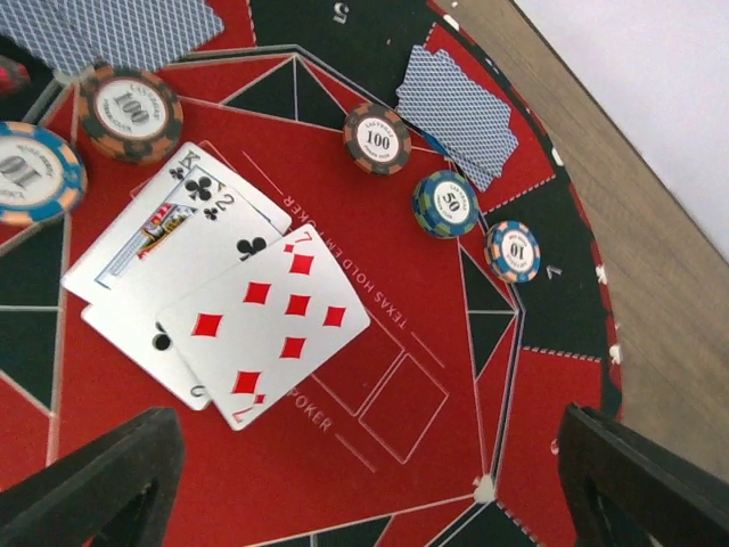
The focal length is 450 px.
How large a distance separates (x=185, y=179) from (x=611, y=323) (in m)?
0.305

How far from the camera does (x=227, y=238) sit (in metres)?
0.206

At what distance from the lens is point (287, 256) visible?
0.217m

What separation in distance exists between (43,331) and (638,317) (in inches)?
15.16

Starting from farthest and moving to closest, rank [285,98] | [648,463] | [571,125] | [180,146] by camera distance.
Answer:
[571,125], [285,98], [180,146], [648,463]

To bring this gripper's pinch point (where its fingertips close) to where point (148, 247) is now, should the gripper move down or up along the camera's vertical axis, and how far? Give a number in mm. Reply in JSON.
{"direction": "up", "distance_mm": 45}

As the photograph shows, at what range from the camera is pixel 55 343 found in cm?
16.9

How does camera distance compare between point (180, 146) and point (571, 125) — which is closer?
point (180, 146)

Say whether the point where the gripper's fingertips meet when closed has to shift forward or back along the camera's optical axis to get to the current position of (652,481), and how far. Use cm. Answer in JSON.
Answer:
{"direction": "back", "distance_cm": 3.1}

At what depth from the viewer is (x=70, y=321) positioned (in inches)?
6.81

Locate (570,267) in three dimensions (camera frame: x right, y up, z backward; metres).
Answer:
(0.150, 0.004, -0.319)

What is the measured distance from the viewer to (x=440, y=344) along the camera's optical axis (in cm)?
25.2

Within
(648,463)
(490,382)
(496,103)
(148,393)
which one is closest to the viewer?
(648,463)

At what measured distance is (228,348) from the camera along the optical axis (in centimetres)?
19.7

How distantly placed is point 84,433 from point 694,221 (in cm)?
55.0

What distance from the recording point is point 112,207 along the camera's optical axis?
18.9cm

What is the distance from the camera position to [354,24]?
0.899 ft

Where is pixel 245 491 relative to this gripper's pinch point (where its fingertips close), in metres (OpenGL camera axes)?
(-0.052, -0.059, -0.094)

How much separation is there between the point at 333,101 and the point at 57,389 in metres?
0.193

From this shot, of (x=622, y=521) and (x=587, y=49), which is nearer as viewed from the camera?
(x=622, y=521)

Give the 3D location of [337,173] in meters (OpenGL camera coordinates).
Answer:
(-0.013, 0.055, -0.245)

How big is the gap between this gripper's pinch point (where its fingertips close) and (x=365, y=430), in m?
0.133

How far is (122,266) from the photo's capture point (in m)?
0.185

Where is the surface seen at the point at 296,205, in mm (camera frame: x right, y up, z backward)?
(-34, 35, -230)

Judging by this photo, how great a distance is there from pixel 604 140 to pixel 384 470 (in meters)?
0.332

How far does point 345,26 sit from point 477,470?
0.272 meters

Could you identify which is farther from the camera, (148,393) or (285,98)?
(285,98)
